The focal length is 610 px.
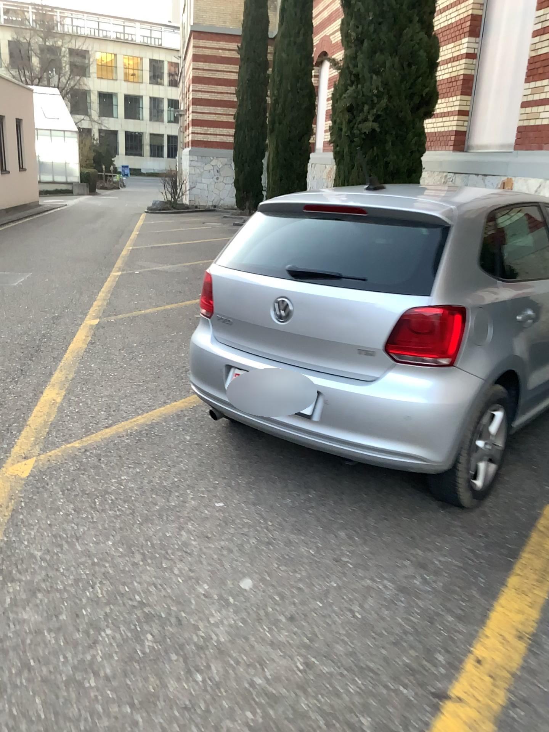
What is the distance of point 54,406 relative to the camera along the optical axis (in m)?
3.88

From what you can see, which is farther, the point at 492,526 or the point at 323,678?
the point at 492,526

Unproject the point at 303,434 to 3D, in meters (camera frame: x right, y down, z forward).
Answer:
(0.13, 0.34, 2.68)

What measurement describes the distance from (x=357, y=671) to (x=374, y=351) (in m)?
1.22

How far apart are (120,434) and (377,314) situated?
1.79 metres

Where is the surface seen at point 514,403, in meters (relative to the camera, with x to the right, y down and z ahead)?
(1.20, 0.23, 3.03)

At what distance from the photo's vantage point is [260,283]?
8.99 feet

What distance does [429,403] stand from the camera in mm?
2387

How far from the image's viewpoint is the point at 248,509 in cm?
283

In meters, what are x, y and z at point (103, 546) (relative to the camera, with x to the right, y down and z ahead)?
(-0.71, 0.78, 2.52)

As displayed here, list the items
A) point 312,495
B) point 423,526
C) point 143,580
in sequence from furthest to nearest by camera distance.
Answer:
point 312,495 → point 423,526 → point 143,580

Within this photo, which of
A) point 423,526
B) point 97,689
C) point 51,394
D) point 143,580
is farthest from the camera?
point 51,394

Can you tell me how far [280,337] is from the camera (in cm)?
277

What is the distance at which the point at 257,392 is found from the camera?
2.83 metres

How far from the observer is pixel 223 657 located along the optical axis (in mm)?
1930

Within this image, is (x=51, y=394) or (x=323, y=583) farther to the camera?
(x=51, y=394)

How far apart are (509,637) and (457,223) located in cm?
157

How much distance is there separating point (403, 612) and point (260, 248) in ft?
5.66

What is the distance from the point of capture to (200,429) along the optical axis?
366 cm

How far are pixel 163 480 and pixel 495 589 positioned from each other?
161cm

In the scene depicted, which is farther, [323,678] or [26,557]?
[26,557]

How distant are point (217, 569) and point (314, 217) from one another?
1.62 meters

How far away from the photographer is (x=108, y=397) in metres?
4.04
